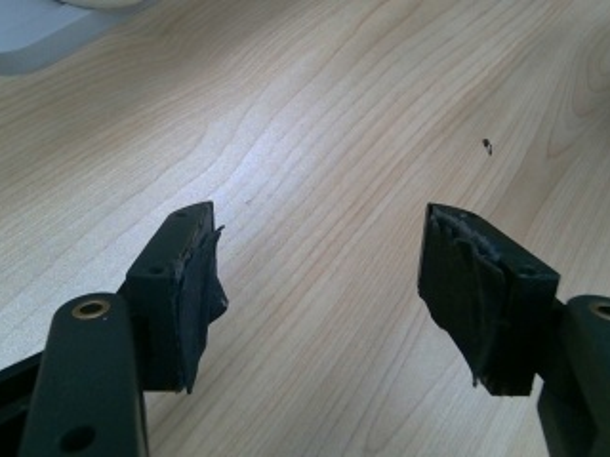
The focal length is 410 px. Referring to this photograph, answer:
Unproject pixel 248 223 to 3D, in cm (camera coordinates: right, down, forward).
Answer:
(-2.2, -0.2, 16.3)

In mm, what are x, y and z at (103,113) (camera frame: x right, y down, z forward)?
(-81, -46, 159)

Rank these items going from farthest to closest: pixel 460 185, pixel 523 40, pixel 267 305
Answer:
pixel 523 40 → pixel 460 185 → pixel 267 305

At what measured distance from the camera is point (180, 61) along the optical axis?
0.591 ft

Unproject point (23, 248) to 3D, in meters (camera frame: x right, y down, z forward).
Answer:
(-0.095, 0.007, 0.133)

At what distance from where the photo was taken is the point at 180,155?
0.537 ft

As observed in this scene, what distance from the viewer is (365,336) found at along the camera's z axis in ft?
0.53

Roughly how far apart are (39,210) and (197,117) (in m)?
0.07

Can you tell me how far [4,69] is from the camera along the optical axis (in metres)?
0.15

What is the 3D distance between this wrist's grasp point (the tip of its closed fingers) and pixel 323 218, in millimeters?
63

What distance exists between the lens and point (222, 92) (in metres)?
0.18

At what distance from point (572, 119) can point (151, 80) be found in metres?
0.24

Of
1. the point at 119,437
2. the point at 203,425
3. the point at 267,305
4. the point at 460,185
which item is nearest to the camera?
the point at 119,437

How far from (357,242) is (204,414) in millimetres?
88

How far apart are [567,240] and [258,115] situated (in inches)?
6.56

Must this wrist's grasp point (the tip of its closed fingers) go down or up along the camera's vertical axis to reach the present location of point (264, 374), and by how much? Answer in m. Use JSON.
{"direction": "down", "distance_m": 0.045}

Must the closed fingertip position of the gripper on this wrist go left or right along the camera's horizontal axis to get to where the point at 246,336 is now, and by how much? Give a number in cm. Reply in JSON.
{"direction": "left", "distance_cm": 2.4}

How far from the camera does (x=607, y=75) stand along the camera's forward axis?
0.941 feet

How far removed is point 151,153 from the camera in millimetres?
160

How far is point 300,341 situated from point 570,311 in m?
0.10

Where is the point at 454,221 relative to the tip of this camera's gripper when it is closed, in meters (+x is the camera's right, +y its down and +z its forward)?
(0.030, -0.008, -0.019)

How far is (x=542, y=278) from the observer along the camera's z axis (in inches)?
2.83

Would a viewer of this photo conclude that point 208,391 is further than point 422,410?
No

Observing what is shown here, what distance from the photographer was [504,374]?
0.08 meters

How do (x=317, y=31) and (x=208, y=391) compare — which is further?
(x=317, y=31)

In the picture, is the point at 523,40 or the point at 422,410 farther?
the point at 523,40

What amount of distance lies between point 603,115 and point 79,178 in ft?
0.98
